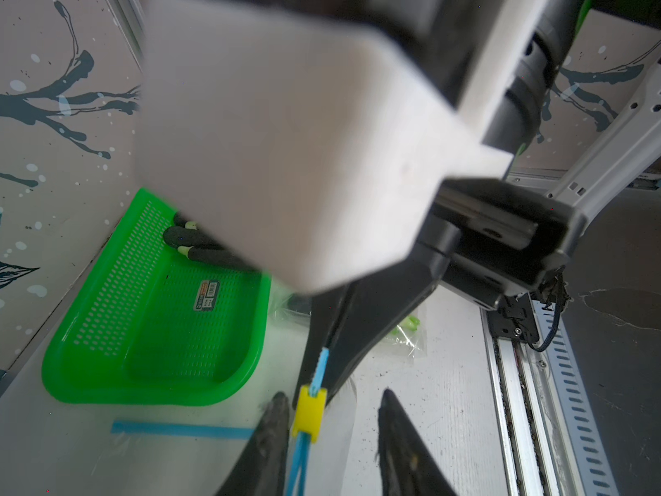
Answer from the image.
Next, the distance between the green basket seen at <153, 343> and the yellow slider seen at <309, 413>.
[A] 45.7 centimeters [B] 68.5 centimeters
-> [A] 45.7 centimeters
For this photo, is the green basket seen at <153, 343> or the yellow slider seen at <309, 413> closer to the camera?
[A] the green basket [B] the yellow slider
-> [B] the yellow slider
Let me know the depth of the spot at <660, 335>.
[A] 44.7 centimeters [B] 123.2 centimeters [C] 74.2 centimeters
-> [A] 44.7 centimeters
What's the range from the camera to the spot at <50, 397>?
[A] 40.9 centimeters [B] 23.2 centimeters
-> [A] 40.9 centimeters
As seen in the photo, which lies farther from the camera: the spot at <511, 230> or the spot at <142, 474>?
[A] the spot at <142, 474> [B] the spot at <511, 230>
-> [A] the spot at <142, 474>
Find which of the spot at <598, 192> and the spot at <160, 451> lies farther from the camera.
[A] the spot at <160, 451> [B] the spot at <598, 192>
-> [A] the spot at <160, 451>
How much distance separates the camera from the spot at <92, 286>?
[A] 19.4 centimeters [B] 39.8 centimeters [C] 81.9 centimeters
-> [B] 39.8 centimeters
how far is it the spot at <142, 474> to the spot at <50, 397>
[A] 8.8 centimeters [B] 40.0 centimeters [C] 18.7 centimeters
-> [C] 18.7 centimeters
